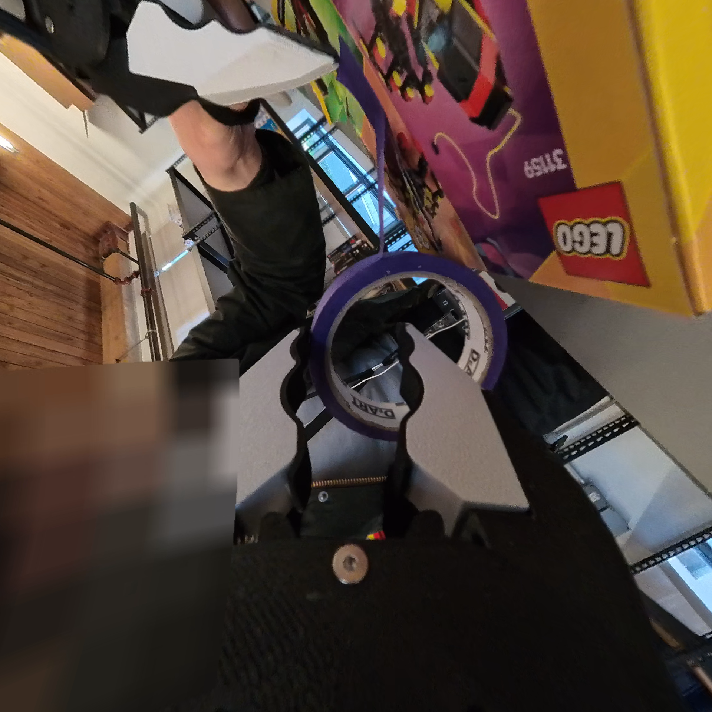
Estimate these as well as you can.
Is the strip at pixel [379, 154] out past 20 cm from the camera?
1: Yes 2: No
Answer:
2
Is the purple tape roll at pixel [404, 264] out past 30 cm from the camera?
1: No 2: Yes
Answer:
1
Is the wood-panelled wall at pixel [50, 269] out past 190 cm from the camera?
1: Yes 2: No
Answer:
1
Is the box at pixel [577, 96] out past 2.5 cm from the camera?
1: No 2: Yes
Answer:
2
